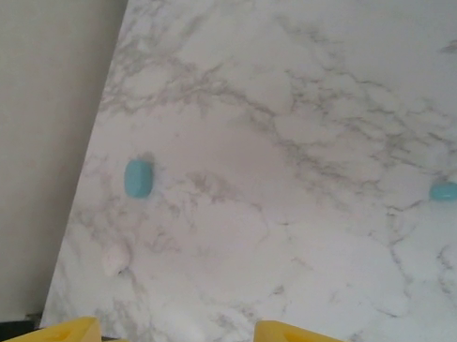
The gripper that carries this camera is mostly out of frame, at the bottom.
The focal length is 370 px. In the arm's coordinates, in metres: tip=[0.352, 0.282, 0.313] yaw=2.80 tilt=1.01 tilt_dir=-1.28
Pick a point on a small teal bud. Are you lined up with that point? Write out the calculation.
Small teal bud: pixel (445, 191)
Where the gripper would land if lowered straight down: (428, 308)
Error right in the picture ≈ 0.030 m
Error up in the picture ≈ 0.090 m
Picture right, in the arm's axes = (cos(yaw), sin(yaw)) = (cos(2.80), sin(2.80)) = (-0.942, 0.335)
Picture up, in the arm's axes = (-sin(yaw), cos(yaw)) = (-0.335, -0.942)
Move = error right × picture right + error up × picture up = 0.030 × (-0.942, 0.335) + 0.090 × (-0.335, -0.942) = (-0.058, -0.075) m
Target = tip + move = (0.352, 0.282) + (-0.058, -0.075) = (0.294, 0.207) m
Distance to move = √((-0.058)² + (-0.075)²) = 0.095 m
Lined up (within 0.02 m)? 0.095 ≥ 0.02, so no
